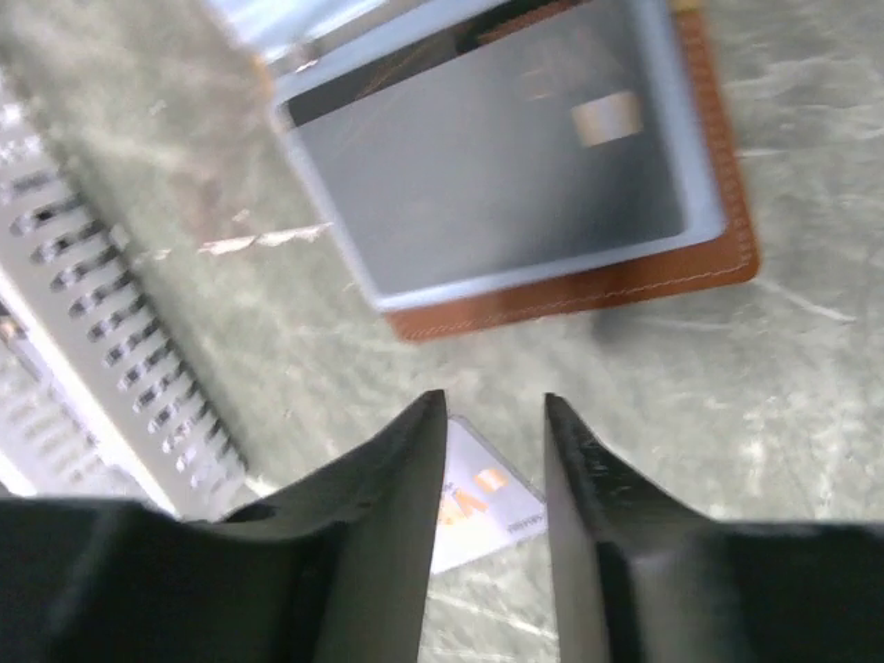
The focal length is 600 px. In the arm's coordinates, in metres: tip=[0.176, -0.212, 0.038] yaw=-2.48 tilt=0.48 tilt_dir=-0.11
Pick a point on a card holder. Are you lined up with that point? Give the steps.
Card holder: pixel (714, 263)
Spot straight below the gripper: (533, 349)
Error right in the picture ≈ 0.045 m
Error up in the picture ≈ 0.036 m
Picture right, in the arm's axes = (cos(yaw), sin(yaw)) = (cos(-2.48), sin(-2.48)) = (-0.789, -0.614)
Picture up, in the arm's axes = (-sin(yaw), cos(yaw)) = (0.614, -0.789)
Move = error right * picture right + error up * picture up = 0.045 * (-0.789, -0.614) + 0.036 * (0.614, -0.789) = (-0.013, -0.056) m
Target = tip + move = (0.176, -0.212) + (-0.013, -0.056) = (0.163, -0.268) m
Distance to move = sqrt((-0.013)^2 + (-0.056)^2) = 0.057 m
Lined up (within 0.02 m)? 0.057 >= 0.02, so no
